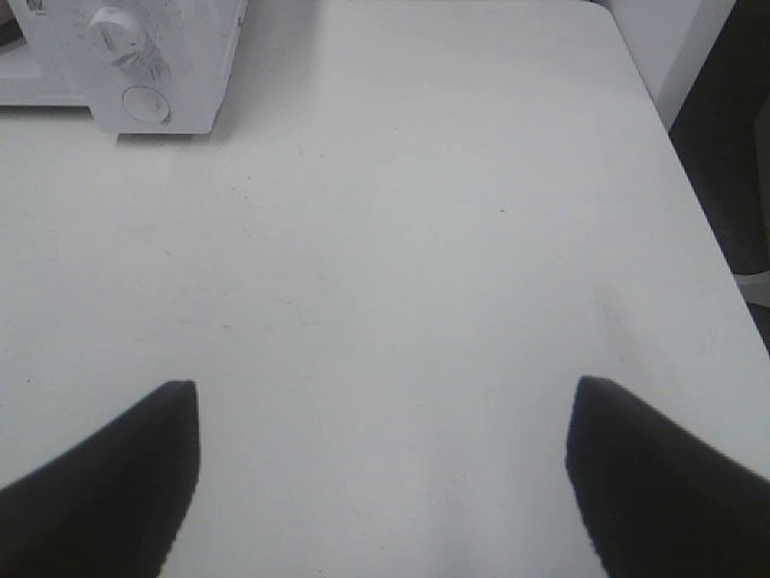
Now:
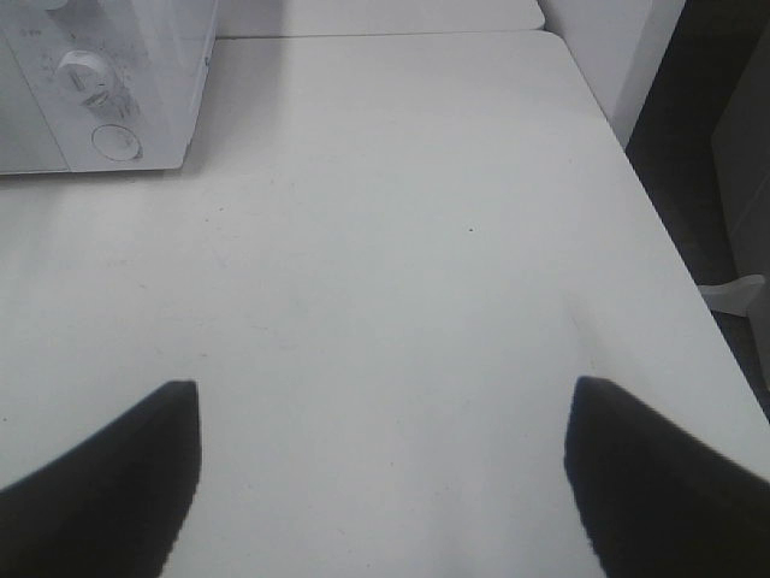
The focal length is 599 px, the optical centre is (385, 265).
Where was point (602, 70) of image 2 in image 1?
[651, 48]
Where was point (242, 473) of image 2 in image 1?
[258, 447]
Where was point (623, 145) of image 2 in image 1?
[667, 127]
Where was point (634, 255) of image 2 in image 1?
[672, 247]
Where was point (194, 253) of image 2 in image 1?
[219, 221]
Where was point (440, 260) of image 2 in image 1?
[469, 242]
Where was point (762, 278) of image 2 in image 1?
out of view
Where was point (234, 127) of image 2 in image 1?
[265, 92]
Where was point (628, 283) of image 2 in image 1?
[664, 276]
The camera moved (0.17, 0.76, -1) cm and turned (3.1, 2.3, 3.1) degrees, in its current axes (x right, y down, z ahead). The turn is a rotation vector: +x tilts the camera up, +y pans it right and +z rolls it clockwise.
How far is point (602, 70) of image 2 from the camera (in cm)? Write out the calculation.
Same point in image 1: (651, 48)
Lens distortion: small
Without the rotation = (651, 48) rotated by (-3.1, -2.3, -3.1) degrees = (607, 74)
Shift in x = 607 − 602 = 5 px, too small to triangulate
Depth ≈ 61.0 cm
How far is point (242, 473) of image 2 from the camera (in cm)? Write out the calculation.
Same point in image 1: (258, 447)
Lens distortion: small
Without the rotation = (258, 447) rotated by (-3.1, -2.3, -3.1) degrees = (241, 492)
Shift in y = 492 − 473 = 19 px
Pixels from centre = 492 − 265 = 227 px
Depth = (focal length × move down − pixels from centre × move ahead) ÷ shift = (599 × 0.76 − 227 × (-1)) ÷ 19 = (455.24 − (-227)) ÷ 19 = 682.24 ÷ 19 = 35.9 cm
